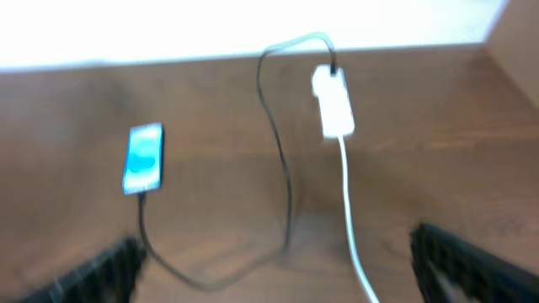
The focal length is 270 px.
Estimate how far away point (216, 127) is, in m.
0.615
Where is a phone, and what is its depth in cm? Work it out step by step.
Pixel: (145, 146)
Opposite edges: (126, 157), (162, 159)
Size in the image = √((162 − 126)² + (159 − 157)²) = 36 px
Physical size ≈ 7.8 cm
Depth = focal length × physical size / size in the image = 270 × 7.8 / 36 = 58.5 cm
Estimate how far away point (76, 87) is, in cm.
73.7
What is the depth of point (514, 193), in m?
0.472
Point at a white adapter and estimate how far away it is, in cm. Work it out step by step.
Pixel: (330, 91)
Opposite edges: (319, 103), (348, 97)
Size in the image = √((348 − 319)² + (103 − 97)²) = 30 px
Physical size ≈ 6.6 cm
Depth = focal length × physical size / size in the image = 270 × 6.6 / 30 = 59.4 cm
